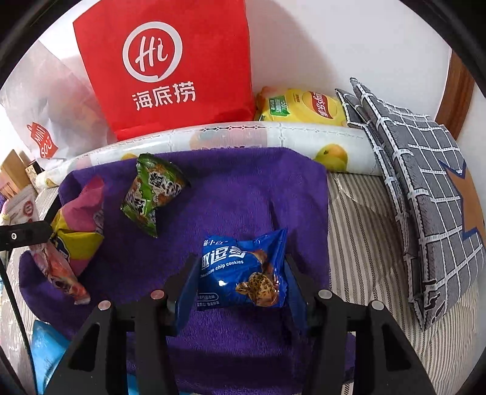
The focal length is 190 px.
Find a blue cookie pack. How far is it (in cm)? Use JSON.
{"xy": [238, 272], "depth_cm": 10.1}
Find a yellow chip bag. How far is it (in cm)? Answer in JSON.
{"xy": [284, 104], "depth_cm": 22.7}
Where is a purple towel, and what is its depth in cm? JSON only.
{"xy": [243, 194], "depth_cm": 18.5}
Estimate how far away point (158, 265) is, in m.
0.15
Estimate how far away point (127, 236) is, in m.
0.17
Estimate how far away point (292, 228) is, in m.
0.14
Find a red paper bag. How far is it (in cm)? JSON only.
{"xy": [164, 65], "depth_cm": 15.3}
